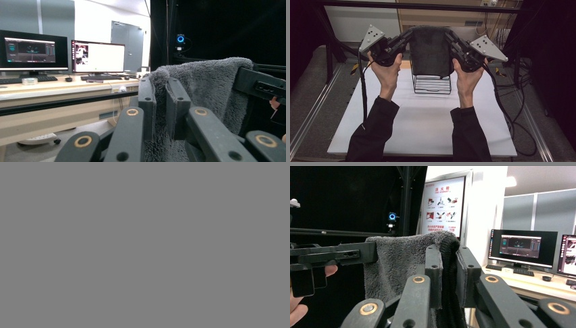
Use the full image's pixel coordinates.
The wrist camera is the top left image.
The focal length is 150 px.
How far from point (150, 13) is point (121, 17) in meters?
3.685

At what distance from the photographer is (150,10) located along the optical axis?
132.6 centimetres

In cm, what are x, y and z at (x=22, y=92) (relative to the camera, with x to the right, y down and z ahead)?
(-88.2, 8.5, 105.6)

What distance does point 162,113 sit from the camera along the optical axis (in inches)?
4.05

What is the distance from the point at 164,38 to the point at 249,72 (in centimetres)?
135.0

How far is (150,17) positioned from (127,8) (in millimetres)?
3735

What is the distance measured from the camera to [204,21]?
124.1 cm

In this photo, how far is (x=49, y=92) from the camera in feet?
3.782

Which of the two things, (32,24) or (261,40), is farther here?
(32,24)

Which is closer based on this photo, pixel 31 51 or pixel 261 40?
pixel 261 40

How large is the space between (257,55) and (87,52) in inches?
61.52

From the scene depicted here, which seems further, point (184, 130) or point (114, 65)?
point (114, 65)

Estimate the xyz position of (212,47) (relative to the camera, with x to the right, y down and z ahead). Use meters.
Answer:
(0.584, -0.284, 1.236)

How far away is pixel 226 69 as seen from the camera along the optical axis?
155mm

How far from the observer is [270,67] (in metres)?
0.916

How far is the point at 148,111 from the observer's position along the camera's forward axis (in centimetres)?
8.0

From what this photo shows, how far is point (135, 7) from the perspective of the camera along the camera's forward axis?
4733 mm
